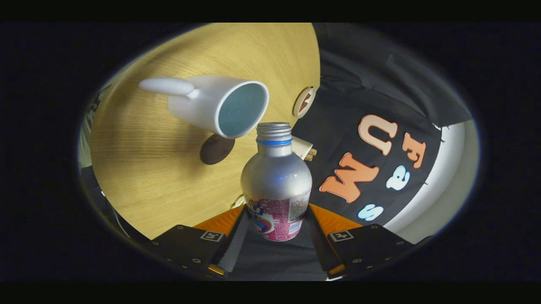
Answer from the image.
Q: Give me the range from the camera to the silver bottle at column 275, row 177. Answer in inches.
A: 4.0 inches
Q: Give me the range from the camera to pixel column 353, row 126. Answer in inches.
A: 26.6 inches
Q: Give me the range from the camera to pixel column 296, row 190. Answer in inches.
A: 4.1 inches
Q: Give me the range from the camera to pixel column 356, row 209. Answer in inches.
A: 27.0 inches
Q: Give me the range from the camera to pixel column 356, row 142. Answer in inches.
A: 26.8 inches
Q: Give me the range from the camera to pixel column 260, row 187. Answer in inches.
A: 4.1 inches
